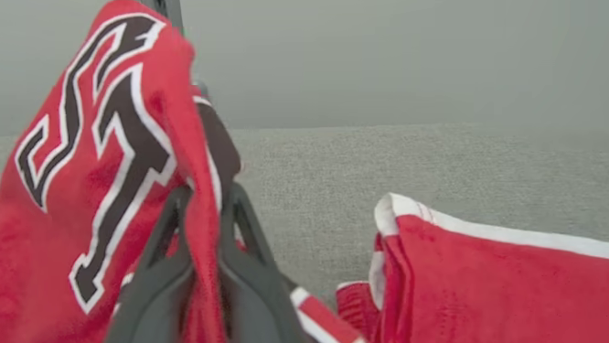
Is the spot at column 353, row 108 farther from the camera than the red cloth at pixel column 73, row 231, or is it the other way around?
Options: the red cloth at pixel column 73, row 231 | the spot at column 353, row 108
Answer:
the spot at column 353, row 108
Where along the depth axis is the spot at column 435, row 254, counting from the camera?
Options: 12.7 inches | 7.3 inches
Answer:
7.3 inches
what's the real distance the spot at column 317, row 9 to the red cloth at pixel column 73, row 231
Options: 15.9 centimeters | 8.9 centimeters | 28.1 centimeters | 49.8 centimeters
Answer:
49.8 centimeters
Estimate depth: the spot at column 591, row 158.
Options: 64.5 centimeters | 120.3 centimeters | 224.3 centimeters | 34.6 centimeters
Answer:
34.6 centimeters
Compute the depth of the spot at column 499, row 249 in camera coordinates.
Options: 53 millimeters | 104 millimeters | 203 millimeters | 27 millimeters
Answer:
203 millimeters
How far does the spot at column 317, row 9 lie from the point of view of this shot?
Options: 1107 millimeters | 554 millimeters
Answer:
554 millimeters
